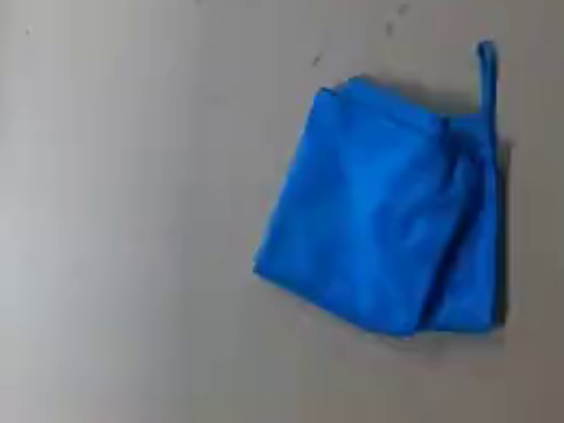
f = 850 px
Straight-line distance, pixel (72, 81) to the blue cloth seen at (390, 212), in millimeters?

Just about 230 mm.

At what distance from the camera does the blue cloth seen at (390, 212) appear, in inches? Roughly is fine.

Close to 22 in.

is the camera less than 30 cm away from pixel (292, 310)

no

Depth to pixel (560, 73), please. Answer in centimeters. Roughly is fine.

Depth: 55 cm.

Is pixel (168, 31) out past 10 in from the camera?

yes

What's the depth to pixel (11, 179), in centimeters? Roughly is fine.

Around 61 cm.

